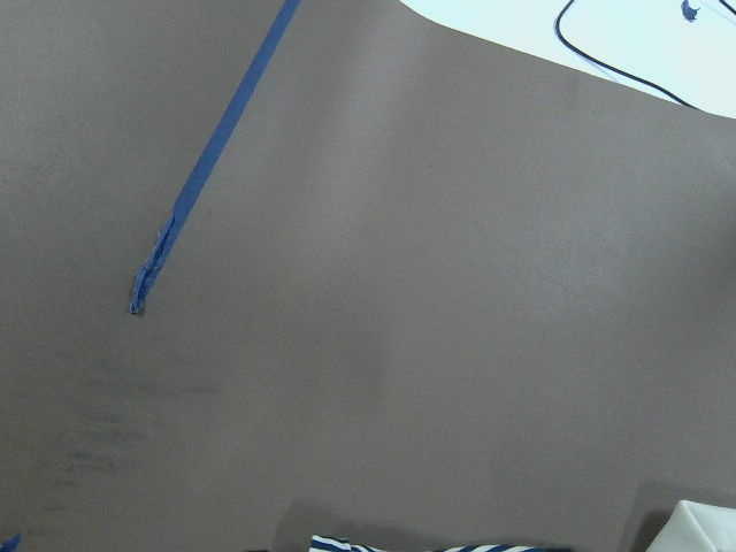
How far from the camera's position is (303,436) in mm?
251

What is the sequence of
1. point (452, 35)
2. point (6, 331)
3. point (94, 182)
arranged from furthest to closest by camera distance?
point (452, 35) → point (94, 182) → point (6, 331)

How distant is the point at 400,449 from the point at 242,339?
0.094 meters

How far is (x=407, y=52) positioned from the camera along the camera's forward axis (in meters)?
0.355

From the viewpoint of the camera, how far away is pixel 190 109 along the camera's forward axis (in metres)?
0.315

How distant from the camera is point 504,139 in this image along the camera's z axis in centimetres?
33.6

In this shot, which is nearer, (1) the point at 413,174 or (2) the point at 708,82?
(1) the point at 413,174

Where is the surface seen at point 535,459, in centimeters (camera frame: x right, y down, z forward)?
(8.1, 8.8, 26.0)

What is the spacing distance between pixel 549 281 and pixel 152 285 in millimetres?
213

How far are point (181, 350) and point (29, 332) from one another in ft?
0.233

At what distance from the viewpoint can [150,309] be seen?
0.265 m

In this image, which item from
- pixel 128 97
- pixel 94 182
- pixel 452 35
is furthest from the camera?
pixel 452 35

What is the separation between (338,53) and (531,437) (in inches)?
10.21

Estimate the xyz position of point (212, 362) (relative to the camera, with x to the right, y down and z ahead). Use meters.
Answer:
(-0.076, 0.041, 0.259)

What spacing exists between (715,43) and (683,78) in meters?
0.078

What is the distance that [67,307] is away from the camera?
26.1cm

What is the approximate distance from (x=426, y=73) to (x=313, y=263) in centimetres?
15.7

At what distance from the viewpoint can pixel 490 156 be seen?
0.330 m

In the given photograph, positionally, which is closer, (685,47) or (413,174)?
(413,174)

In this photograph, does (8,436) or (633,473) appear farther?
(633,473)

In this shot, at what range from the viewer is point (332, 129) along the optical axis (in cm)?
32.2

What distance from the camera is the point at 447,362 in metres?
0.274

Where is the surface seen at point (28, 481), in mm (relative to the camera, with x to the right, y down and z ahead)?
(-146, 87, 229)
